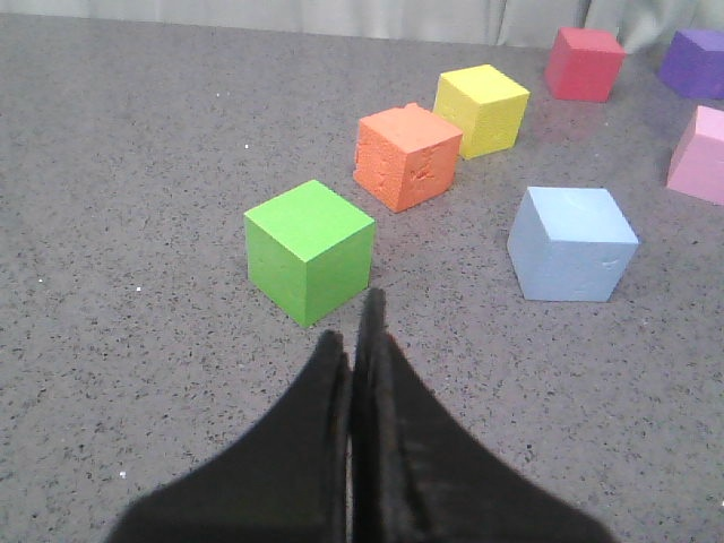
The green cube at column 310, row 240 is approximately 88mm in width.
